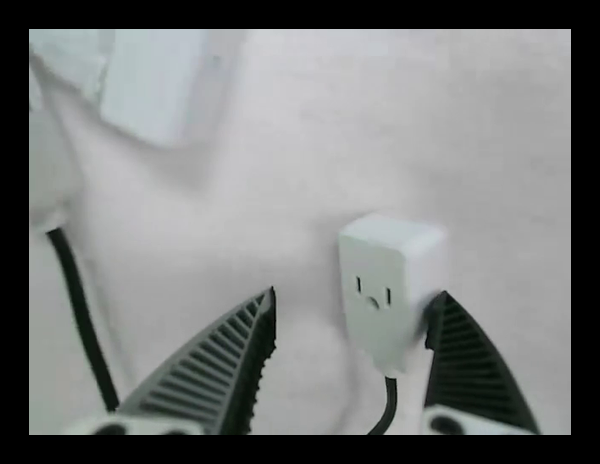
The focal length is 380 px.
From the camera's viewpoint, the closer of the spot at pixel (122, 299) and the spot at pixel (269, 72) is the spot at pixel (269, 72).
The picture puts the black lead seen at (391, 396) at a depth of 15 cm.
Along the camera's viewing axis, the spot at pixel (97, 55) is 10 cm out.
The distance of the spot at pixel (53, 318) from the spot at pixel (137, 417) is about 7 cm.
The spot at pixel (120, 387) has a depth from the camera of 15 cm.
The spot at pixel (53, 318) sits 13 cm from the camera.
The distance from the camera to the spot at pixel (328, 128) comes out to 10 cm.
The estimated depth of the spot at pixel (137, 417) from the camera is 8 cm.
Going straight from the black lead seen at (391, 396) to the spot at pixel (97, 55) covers 15 cm.
